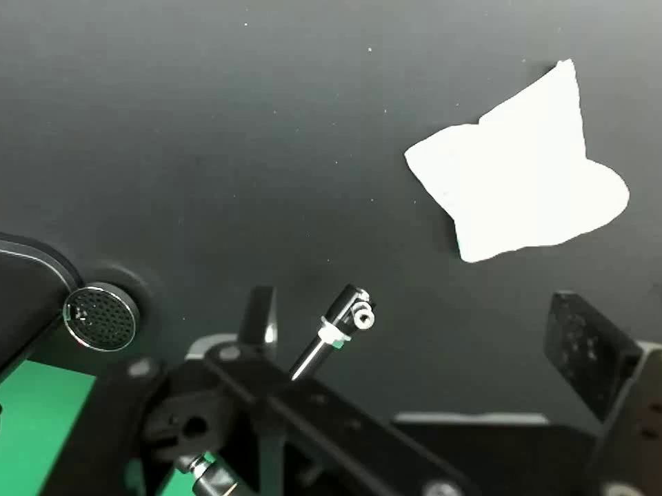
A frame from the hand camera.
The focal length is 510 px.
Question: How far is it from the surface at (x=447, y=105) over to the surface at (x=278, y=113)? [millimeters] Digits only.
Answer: 170

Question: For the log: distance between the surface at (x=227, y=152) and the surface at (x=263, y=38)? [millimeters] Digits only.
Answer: 122

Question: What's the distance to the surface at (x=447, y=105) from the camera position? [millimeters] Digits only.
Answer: 503

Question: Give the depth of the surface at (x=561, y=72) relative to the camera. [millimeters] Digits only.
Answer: 477

